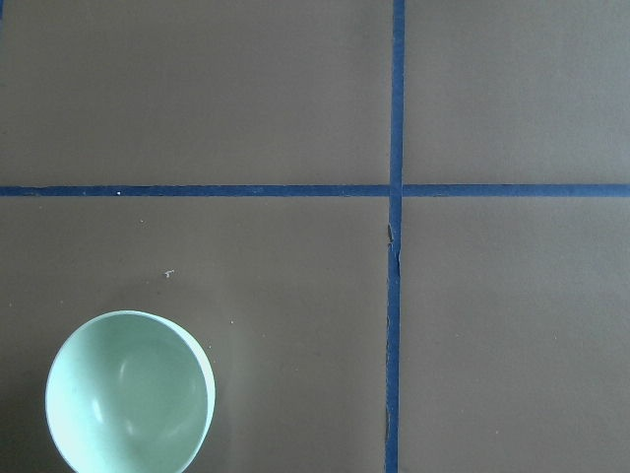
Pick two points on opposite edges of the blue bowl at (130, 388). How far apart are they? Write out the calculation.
Actual size ≈ 13.6 cm
Edge pixels: (46, 391), (214, 391)
Size in the image = 214 − 46 = 168 px
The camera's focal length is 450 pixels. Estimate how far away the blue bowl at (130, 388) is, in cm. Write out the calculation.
Distance from the camera = focal length × actual size ÷ size in the image = 450 × 13.6 ÷ 168 = 36.4 cm
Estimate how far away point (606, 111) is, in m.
0.364
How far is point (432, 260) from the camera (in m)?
0.376
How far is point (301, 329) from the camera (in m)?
0.388
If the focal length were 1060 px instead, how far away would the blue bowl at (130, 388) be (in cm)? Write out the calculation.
Distance from the camera = focal length × actual size ÷ size in the image = 1060 × 13.6 ÷ 168 = 85.8 cm
